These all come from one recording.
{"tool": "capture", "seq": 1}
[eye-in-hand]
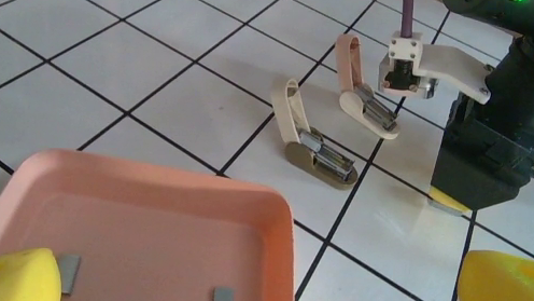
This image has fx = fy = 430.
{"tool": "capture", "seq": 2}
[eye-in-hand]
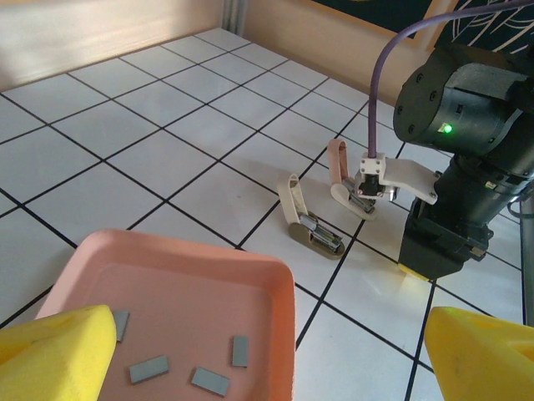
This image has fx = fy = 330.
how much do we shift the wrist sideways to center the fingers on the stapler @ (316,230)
Estimate: 5 cm right.
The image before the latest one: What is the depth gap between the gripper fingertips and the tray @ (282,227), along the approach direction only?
Estimated 16 cm.
